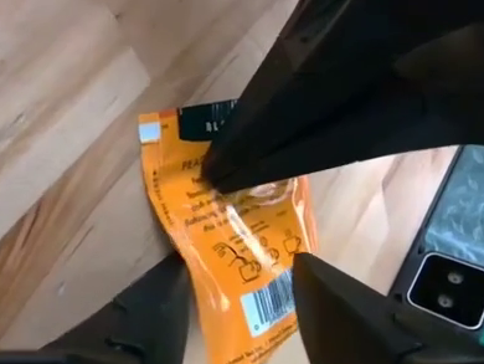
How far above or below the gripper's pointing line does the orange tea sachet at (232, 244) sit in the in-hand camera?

7mm up

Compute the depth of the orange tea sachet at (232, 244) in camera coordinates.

111mm

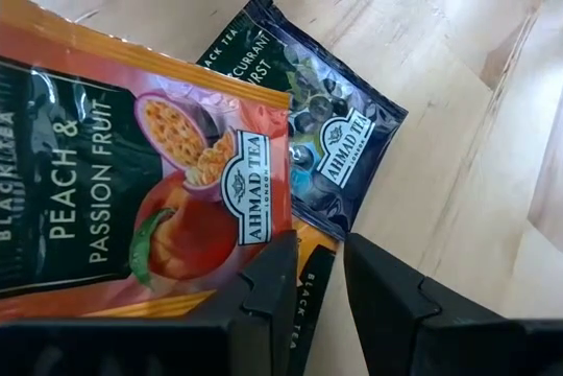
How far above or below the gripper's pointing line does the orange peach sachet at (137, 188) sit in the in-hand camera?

30mm up

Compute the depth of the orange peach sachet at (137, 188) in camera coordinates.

77mm

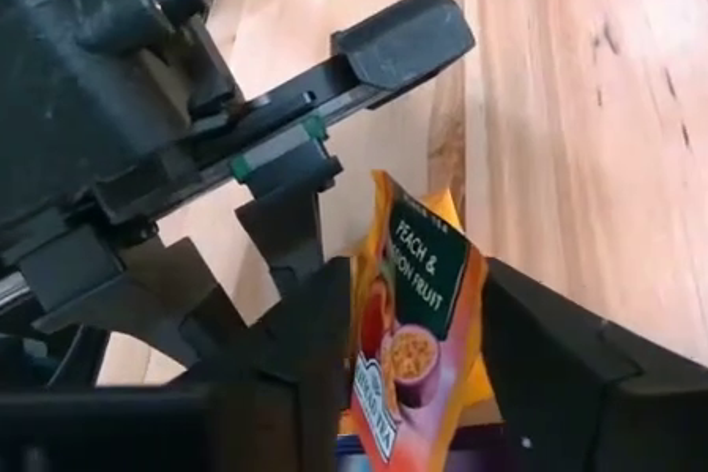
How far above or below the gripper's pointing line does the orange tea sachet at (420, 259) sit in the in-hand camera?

7mm up

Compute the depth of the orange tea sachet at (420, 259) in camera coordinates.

101mm

